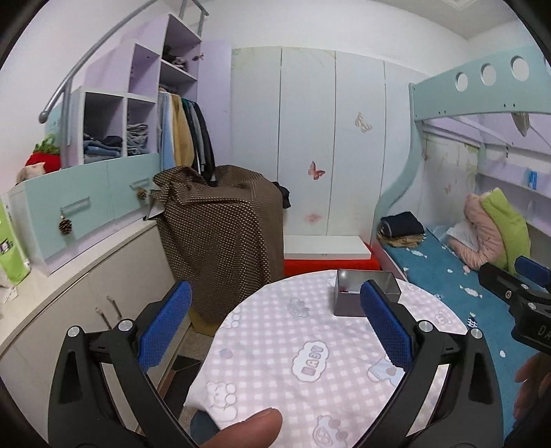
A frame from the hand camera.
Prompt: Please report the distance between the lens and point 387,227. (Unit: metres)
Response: approximately 1.313 metres

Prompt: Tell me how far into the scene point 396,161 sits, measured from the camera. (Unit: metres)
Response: approximately 1.373 metres

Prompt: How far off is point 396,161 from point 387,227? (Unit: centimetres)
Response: approximately 52.6 centimetres

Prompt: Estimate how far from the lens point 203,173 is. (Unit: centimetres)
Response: approximately 126.3 centimetres

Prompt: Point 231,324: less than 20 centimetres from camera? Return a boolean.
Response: false

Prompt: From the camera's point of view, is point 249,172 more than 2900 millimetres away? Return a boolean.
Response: false

